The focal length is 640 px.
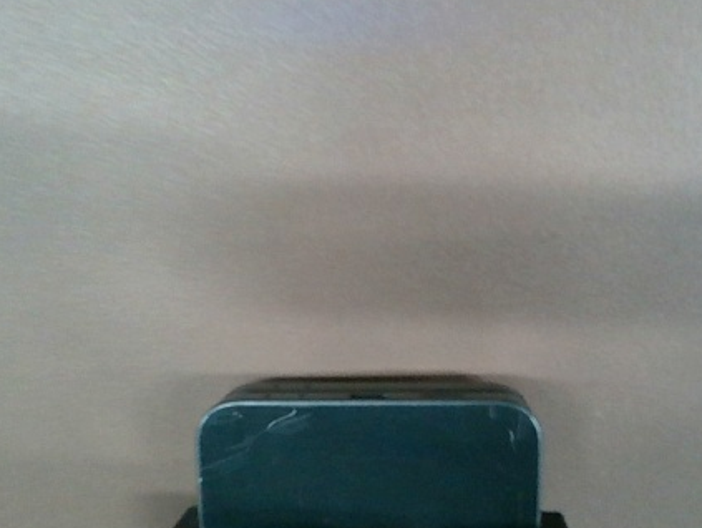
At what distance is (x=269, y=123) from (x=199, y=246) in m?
0.031

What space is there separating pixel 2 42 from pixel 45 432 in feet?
0.282

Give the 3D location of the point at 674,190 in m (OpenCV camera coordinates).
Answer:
(0.074, -0.017, 0.140)

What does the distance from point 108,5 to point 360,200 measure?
64 mm

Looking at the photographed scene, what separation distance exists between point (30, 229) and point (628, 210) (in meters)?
0.133

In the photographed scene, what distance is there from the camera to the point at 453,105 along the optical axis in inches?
5.49

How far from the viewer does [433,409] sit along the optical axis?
0.432 ft

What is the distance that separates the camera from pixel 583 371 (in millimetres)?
148

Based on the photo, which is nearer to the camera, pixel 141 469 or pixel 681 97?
pixel 681 97

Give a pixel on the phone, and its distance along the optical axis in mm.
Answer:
[369,523], 134 mm

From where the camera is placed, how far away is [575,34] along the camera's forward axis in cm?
13.6

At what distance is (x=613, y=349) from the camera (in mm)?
147

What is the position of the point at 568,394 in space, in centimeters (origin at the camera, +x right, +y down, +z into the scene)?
(5.2, 3.1, 14.9)

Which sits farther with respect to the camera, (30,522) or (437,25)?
(30,522)

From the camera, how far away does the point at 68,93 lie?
0.143 metres

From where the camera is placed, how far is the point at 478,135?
0.460 ft

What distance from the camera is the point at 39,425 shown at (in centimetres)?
15.6
